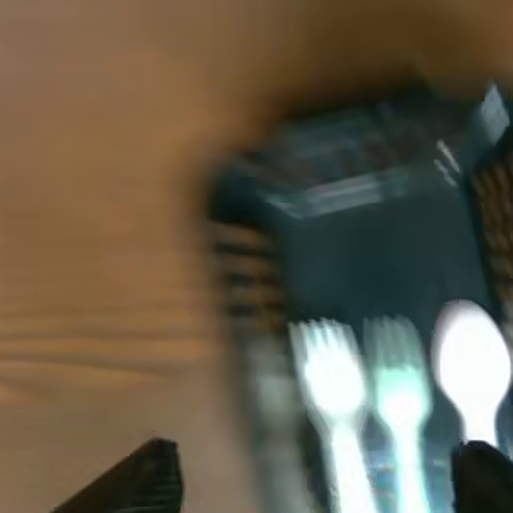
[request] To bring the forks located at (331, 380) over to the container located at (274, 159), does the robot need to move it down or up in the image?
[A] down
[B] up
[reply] B
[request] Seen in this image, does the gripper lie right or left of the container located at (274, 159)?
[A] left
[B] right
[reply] B
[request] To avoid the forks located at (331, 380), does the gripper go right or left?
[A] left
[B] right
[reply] A
